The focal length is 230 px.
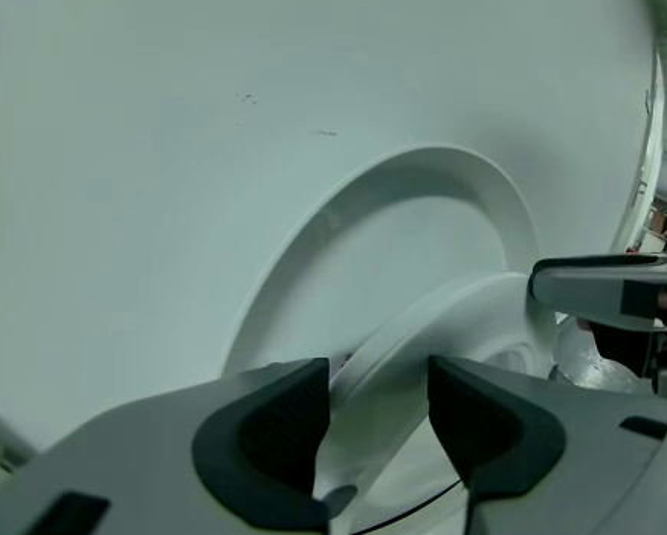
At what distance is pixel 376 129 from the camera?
17.1 cm

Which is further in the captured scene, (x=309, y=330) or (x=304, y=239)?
(x=309, y=330)

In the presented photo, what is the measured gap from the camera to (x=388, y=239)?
0.628ft

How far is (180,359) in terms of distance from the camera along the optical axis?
180 mm

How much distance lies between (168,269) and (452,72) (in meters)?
0.31

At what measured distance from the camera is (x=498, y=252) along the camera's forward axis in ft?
0.75

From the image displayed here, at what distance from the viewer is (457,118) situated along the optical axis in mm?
187

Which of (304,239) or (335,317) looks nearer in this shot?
(304,239)

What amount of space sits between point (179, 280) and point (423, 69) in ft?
0.90

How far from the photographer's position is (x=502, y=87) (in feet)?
0.61

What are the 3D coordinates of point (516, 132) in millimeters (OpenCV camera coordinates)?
(235, -179, 213)

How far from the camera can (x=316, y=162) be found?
6.59 inches

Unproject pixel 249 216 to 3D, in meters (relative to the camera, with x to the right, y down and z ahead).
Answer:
(-0.062, -0.036, 0.166)

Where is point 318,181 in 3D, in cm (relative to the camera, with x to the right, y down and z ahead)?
(-1.3, -6.6, 17.1)

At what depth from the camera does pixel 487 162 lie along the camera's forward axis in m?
0.15

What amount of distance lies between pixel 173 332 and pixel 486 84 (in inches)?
15.57

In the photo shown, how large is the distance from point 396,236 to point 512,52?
29.4 centimetres

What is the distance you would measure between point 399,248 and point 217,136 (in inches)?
6.61

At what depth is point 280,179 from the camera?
0.17m

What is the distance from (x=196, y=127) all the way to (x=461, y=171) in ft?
0.69

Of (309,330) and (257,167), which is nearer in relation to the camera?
(257,167)
